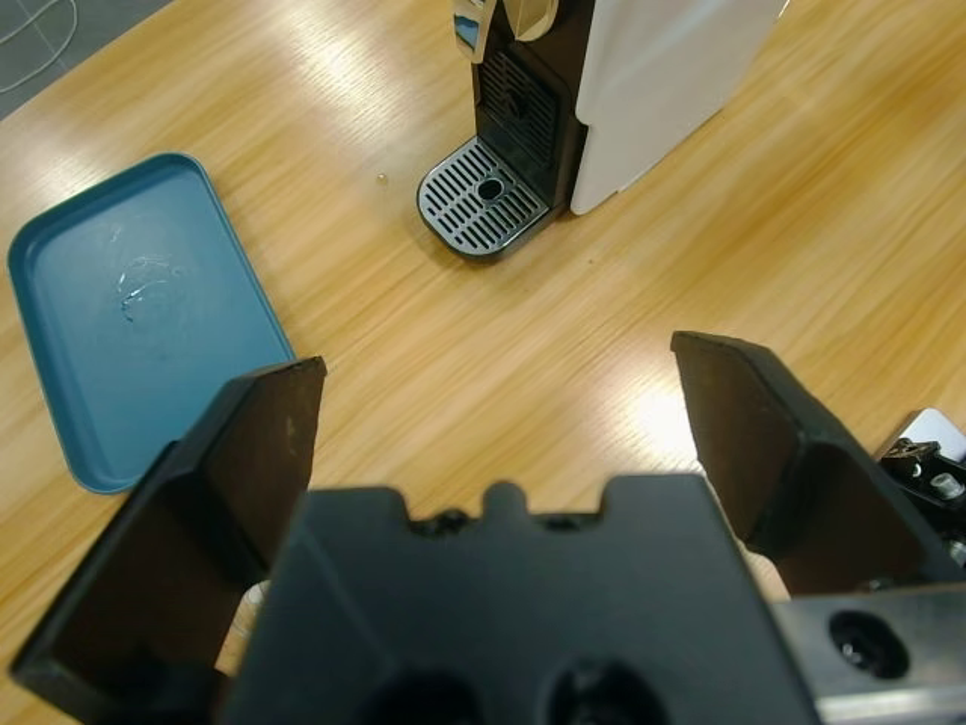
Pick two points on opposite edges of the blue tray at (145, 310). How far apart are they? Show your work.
Real size ≈ 17.1 cm
Edges: (38, 372), (250, 268)
Apparent size = sqrt((250 - 38)^2 + (372 - 268)^2) = 236 px
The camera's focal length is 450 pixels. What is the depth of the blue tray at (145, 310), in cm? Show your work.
Distance = focal length * real size / apparent size = 450 * 17.1 / 236 = 32.6 cm
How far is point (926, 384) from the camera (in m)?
0.325
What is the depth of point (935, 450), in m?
0.281
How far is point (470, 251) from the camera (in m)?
0.321
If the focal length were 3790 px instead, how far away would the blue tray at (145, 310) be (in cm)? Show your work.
Distance = focal length * real size / apparent size = 3790 * 17.1 / 236 = 274.6 cm
